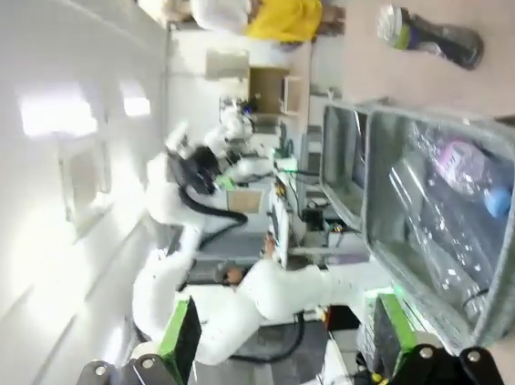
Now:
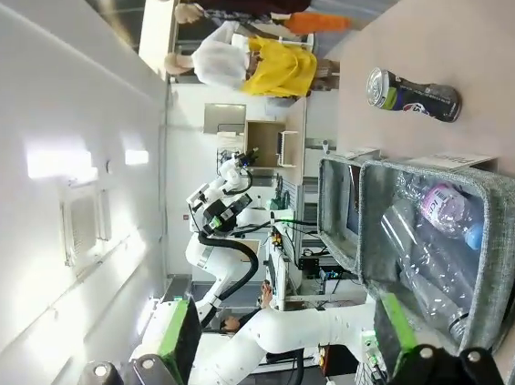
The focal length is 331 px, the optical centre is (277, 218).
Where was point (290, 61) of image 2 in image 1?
[294, 5]
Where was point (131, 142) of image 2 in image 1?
[131, 92]
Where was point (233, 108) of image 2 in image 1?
[236, 54]
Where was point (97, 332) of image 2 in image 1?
[100, 286]
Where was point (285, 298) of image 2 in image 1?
[288, 251]
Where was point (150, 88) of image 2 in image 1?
[150, 36]
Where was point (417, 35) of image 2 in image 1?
out of view
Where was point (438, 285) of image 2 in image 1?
[452, 253]
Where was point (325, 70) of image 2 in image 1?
[331, 16]
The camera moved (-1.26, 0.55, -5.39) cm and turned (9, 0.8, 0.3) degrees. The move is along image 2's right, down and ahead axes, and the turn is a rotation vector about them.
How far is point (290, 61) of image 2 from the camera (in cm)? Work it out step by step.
Match in image 1: (294, 5)
Lens distortion: too large to triangulate
Estimated depth ≈ 214.5 cm
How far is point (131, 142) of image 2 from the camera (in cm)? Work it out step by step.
Match in image 1: (131, 92)
Lens distortion: too large to triangulate
Estimated depth ≈ 379.9 cm
